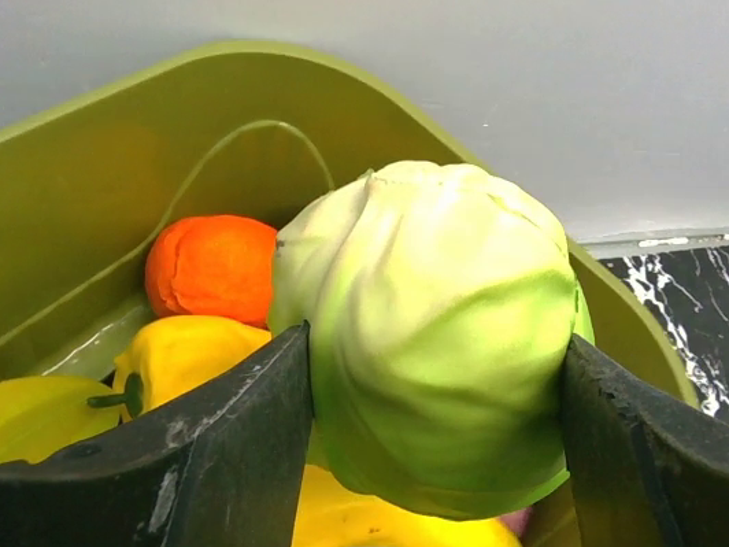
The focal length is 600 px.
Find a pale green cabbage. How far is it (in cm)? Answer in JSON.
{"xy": [424, 276], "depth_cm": 12.3}
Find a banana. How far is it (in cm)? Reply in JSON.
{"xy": [25, 416], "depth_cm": 23.6}
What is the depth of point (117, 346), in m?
0.310
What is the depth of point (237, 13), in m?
0.238
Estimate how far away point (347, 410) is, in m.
0.133
